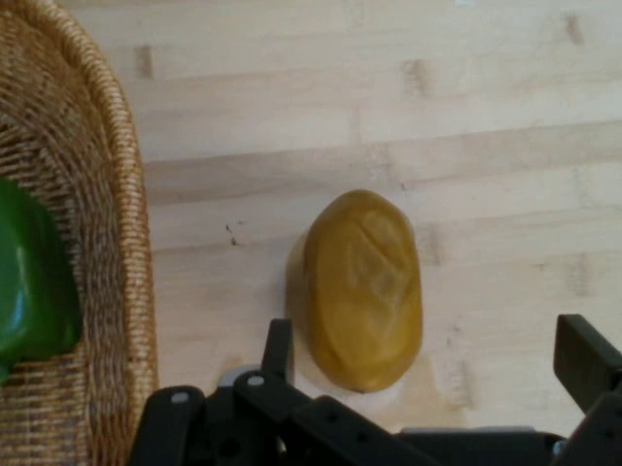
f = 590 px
Operator: Where would you grab the green pepper located at (40,303), its left or right side, to pull it out toward the nearest side edge of the image?
Robot: left
Operator: After a horizontal mirror of the image, is the yellow-brown potato located at (362,262) found to the right or left of the green pepper located at (40,303)?
Robot: left
Operator: If the woven wicker basket located at (70,408) were nudged toward the picture's centre line, which way would it travel, left or right?
Robot: right
